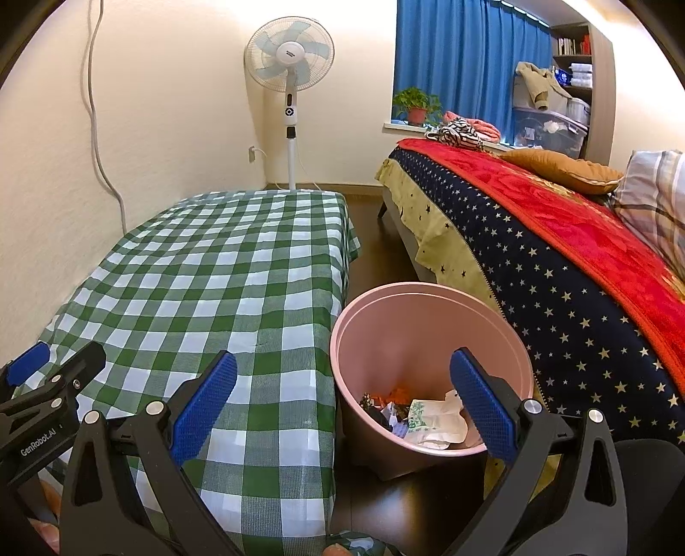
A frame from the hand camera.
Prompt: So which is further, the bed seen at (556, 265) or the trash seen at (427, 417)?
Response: The trash

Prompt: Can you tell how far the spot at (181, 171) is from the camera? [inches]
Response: Roughly 24.9 inches

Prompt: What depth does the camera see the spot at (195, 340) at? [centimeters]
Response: Roughly 25.4 centimeters

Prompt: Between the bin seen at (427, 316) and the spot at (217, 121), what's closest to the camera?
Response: The bin seen at (427, 316)

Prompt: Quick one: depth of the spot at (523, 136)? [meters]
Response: Roughly 1.690 meters

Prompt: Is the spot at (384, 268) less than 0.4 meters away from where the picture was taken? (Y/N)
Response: N

